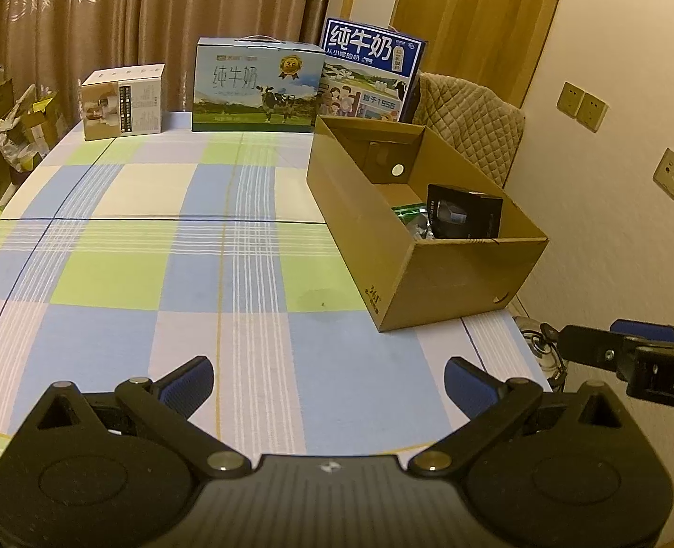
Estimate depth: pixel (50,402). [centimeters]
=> 6.5 cm.
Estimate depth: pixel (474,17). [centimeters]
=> 70.8 cm.
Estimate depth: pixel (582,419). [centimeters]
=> 6.9 cm.
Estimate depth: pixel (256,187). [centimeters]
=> 56.9 cm.
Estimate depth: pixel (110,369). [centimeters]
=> 28.5 cm.
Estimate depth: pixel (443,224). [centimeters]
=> 51.8 cm.
